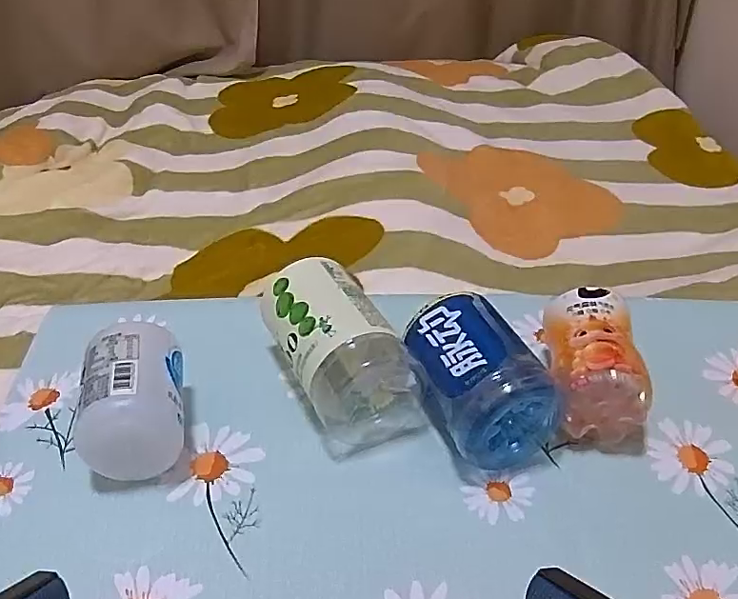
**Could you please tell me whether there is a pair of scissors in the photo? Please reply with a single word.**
No

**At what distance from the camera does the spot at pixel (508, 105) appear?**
Roughly 125.2cm.

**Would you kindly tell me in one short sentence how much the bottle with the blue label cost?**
I can't tell its price from the photo.

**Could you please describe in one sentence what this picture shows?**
Four plastic containers lie on a light blue surface printed with daisies, in front of a bed with a striped, flowered cover.

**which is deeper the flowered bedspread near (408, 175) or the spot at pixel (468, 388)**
The flowered bedspread near (408, 175) is further away.

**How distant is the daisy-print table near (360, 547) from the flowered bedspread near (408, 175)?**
66.7cm or so.

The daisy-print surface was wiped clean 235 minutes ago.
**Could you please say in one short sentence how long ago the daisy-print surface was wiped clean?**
It was wiped clean 235 minutes ago.

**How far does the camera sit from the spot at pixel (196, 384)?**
I'd estimate 43.4cm.

